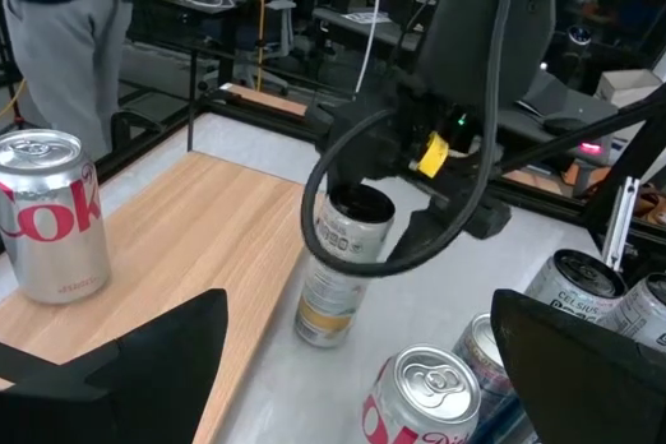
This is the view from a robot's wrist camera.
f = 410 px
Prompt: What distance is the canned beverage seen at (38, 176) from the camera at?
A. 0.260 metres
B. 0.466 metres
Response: A

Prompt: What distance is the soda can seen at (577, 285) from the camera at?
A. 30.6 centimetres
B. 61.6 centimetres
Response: A

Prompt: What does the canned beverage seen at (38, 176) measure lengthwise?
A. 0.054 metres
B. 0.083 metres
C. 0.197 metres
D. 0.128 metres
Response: D

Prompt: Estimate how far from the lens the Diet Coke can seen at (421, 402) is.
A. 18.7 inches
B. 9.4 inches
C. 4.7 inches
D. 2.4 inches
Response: B

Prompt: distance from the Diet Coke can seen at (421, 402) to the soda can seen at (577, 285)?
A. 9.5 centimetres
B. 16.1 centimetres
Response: B

